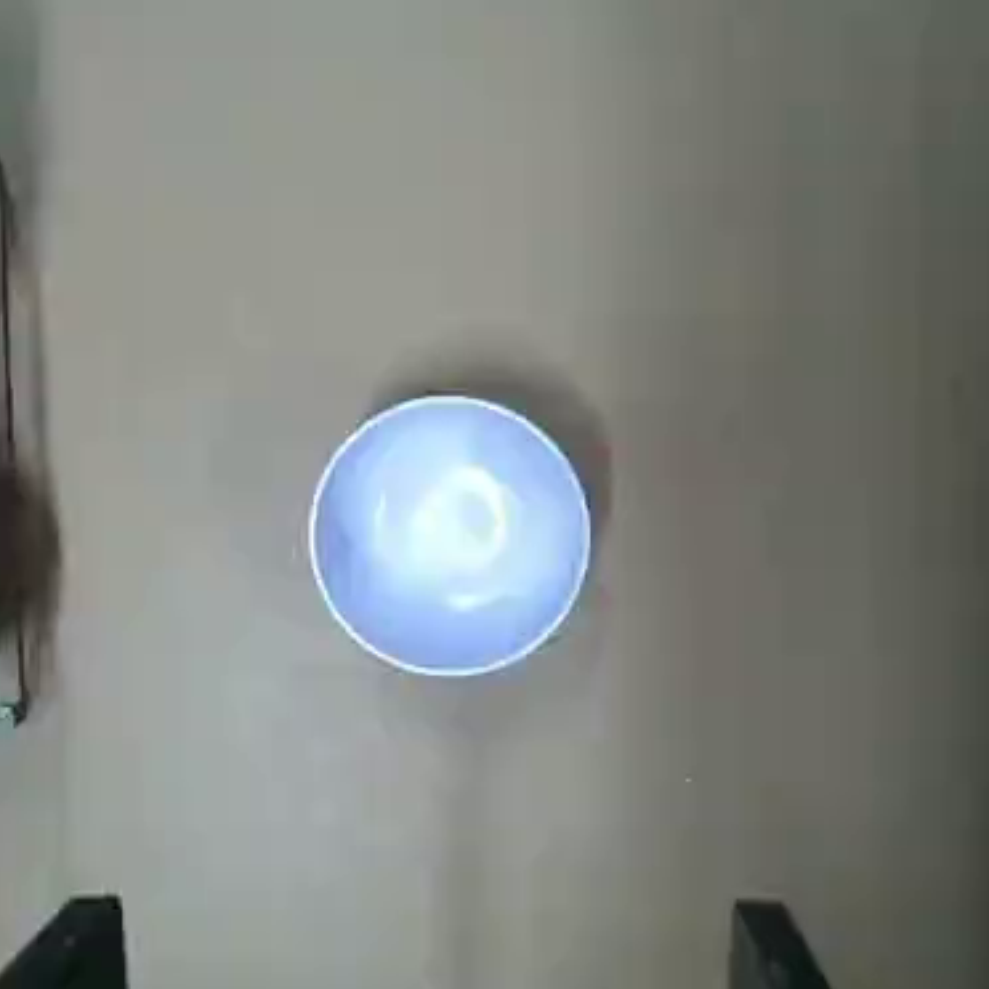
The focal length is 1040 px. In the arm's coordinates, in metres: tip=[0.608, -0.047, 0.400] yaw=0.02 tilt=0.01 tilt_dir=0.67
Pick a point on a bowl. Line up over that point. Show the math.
Bowl: at (450, 514)
Where the gripper would land: (481, 591)
Offset right in the image ~ -0.016 m
Offset up in the image ~ 0.039 m
Image right, in the arm's axes = (cos(yaw), sin(yaw)) = (cos(0.02), sin(0.02)) = (1.000, 0.020)
Image up, in the arm's axes = (-sin(yaw), cos(yaw)) = (-0.020, 1.000)
Move = offset right * image right + offset up * image up = -0.016 * (1.000, 0.020) + 0.039 * (-0.020, 1.000) = (-0.017, 0.039) m
Goal = tip + move = (0.608, -0.047) + (-0.017, 0.039) = (0.591, -0.008) m
Distance to move = sqrt((-0.017)**2 + 0.039**2) = 0.043 m
Lined up before the move (within 0.02 m)? 0.043 >= 0.02, so no
